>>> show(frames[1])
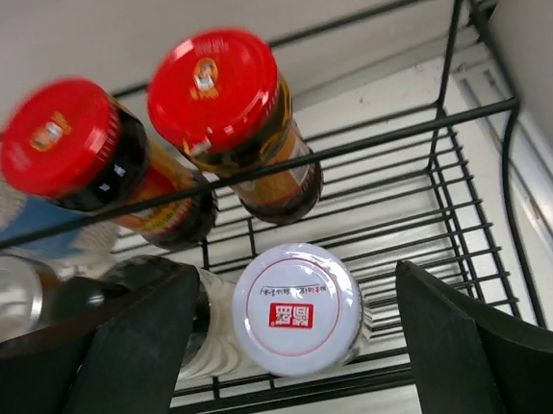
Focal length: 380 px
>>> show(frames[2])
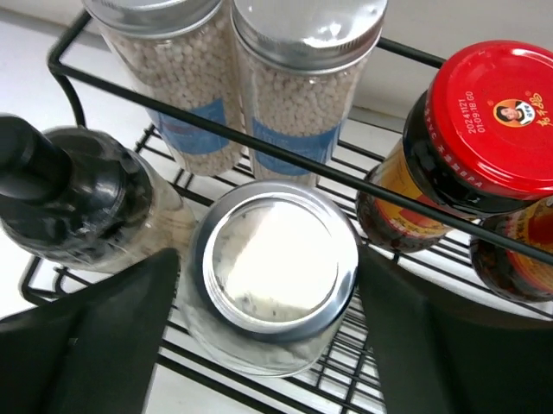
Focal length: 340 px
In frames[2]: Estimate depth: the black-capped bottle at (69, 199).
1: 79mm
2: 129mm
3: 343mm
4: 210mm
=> 2
